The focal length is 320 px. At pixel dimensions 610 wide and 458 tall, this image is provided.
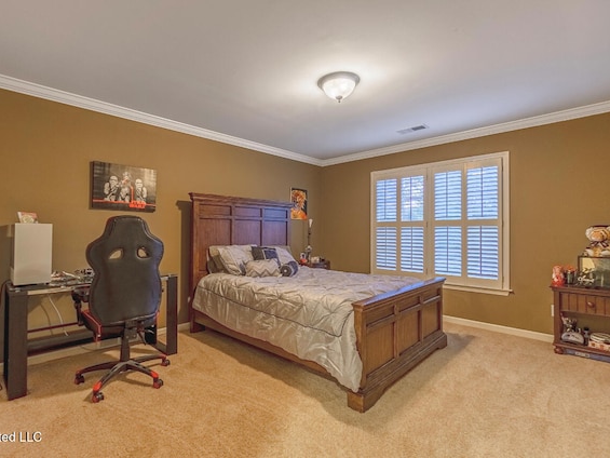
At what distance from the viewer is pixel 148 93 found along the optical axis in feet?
10.1

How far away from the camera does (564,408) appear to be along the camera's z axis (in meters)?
2.35

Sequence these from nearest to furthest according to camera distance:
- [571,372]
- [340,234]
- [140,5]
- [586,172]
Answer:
[140,5]
[571,372]
[586,172]
[340,234]

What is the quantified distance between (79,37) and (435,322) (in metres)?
3.92

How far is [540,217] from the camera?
3.89 meters

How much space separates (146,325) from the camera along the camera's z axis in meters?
2.55

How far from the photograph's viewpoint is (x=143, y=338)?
343 centimetres

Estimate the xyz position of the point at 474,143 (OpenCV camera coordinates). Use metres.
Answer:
(2.21, -1.12, 4.35)

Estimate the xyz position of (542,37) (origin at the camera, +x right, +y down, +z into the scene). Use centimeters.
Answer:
(161, -130, 228)

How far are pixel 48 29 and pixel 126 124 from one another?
4.80ft

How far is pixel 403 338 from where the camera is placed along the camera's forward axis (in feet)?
9.30

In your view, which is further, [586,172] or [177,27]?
[586,172]

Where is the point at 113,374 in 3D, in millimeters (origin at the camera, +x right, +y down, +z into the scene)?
(-1474, 1117, 2439)

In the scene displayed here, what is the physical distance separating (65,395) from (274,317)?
1657 mm

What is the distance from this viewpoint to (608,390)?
2636mm

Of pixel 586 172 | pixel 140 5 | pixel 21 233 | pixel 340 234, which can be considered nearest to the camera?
pixel 140 5

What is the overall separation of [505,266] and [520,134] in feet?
5.24

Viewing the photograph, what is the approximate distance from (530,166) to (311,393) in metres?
3.59

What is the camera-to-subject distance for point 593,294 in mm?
3282

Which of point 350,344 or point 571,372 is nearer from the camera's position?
point 350,344

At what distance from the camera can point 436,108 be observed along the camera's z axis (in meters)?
3.55

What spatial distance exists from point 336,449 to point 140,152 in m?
3.45

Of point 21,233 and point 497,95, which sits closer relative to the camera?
point 21,233
